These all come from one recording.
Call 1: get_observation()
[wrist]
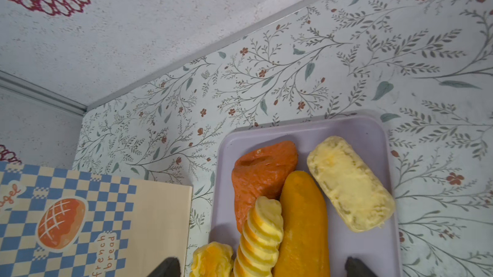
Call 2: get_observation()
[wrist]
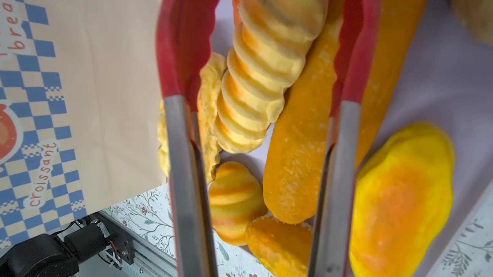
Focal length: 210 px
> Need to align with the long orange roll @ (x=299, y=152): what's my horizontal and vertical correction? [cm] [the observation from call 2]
2.6 right; 2.4 up
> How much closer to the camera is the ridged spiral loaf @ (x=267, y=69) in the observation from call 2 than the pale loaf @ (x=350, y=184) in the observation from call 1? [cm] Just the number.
11.1
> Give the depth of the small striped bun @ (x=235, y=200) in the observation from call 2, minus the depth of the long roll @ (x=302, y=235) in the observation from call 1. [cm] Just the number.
-3.2
